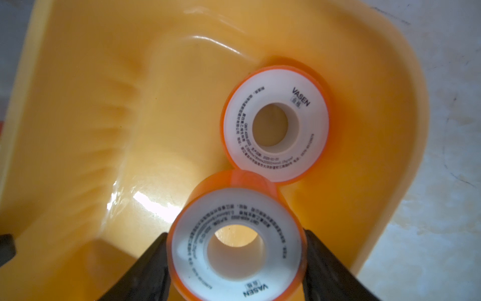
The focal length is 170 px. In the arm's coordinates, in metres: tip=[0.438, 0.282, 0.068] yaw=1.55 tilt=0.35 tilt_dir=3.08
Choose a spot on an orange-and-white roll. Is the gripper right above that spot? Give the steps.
Orange-and-white roll: at (211, 281)
Going straight down, the gripper lands at: (235, 201)
Error right in the picture: about -0.011 m
Error up in the picture: about -0.004 m
Picture right, in the arm's axes = (cos(yaw), sin(yaw)) = (cos(1.55), sin(1.55)) = (0.021, 1.000)
Picture up, in the arm's axes = (-sin(yaw), cos(yaw)) = (-1.000, 0.021)
Move = error right * picture right + error up * picture up = -0.011 * (0.021, 1.000) + (-0.004) * (-1.000, 0.021) = (0.004, -0.011) m
Goal = tip + move = (0.438, 0.282) + (0.004, -0.011) = (0.442, 0.271) m
Distance to move = sqrt(0.004^2 + (-0.011)^2) = 0.012 m
Lined up (within 0.02 m)? 0.012 < 0.02, so yes
